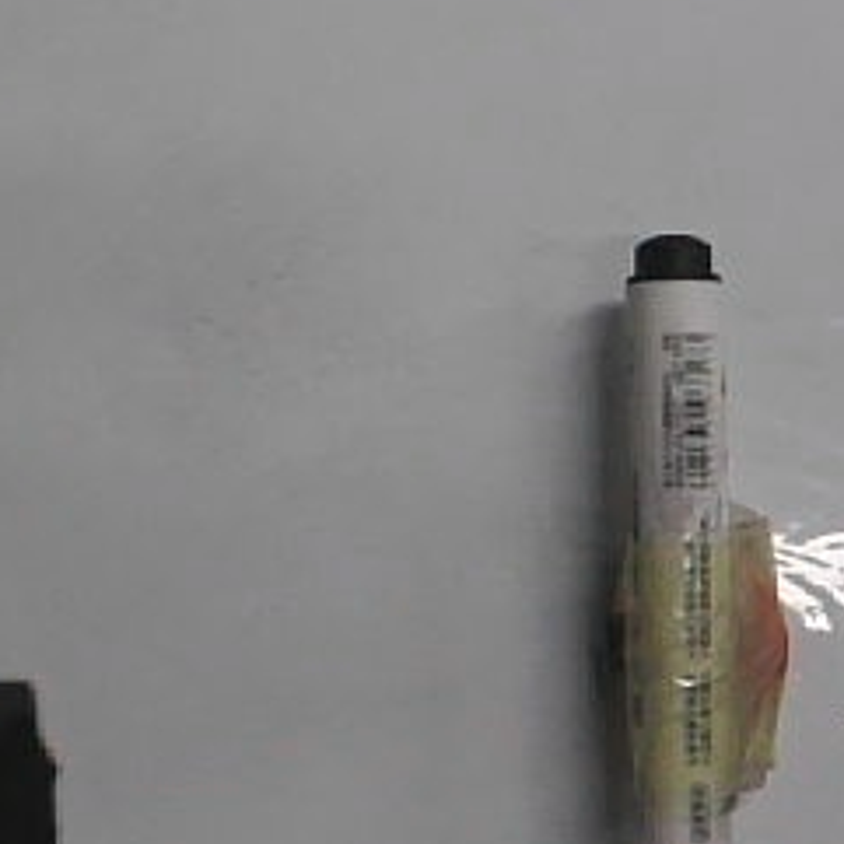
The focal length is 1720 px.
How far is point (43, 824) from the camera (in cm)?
10.8
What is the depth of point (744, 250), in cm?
30.4
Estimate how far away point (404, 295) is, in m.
0.301
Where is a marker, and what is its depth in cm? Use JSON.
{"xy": [681, 513], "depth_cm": 27.0}
